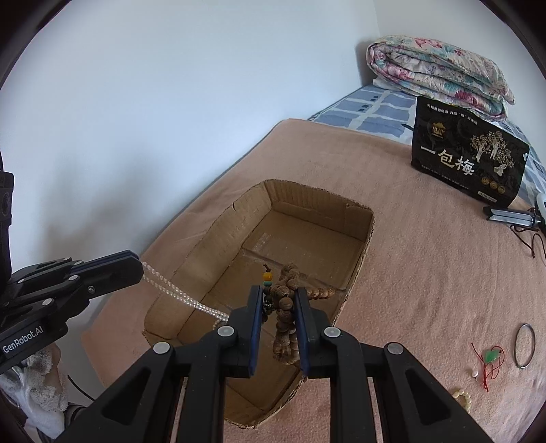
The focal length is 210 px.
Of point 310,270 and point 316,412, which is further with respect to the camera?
point 310,270

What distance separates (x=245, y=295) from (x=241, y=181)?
0.797ft

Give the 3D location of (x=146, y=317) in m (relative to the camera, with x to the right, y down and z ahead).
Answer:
(-0.147, 0.092, 0.195)

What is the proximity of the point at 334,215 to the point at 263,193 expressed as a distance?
4.21 inches

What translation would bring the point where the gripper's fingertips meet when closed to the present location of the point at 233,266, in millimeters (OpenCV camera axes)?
(-58, 5, 153)

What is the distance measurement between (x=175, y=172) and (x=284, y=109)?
34.3 cm

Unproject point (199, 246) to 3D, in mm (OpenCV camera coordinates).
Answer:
(-92, 11, 244)

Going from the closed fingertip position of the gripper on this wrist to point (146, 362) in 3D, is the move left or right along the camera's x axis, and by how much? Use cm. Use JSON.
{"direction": "left", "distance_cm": 4.7}

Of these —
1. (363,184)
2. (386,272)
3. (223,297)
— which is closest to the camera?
(386,272)

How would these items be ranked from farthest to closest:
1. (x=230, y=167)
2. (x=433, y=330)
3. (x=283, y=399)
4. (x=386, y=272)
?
(x=230, y=167)
(x=386, y=272)
(x=433, y=330)
(x=283, y=399)

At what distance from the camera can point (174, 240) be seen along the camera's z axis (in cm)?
34.5

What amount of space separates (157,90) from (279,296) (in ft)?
1.248

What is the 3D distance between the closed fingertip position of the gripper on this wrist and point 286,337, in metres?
0.028

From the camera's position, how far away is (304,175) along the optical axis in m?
0.373

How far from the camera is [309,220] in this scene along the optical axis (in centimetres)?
29.7

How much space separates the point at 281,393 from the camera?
0.172 m

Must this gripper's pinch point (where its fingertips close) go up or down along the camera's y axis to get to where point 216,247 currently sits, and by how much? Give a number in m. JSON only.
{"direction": "up", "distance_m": 0.022}

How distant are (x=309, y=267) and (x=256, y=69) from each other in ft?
1.492

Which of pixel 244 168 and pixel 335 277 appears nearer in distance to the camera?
pixel 335 277

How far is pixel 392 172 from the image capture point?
0.334m

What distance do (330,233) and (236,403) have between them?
0.783 ft

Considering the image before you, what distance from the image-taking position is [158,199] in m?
0.359

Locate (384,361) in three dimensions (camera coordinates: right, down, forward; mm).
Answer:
(41, 47, 61)

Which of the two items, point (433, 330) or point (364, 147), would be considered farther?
point (364, 147)

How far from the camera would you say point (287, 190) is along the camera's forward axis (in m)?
0.284

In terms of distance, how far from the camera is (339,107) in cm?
61.2

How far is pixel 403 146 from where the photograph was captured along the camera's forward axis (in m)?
0.372
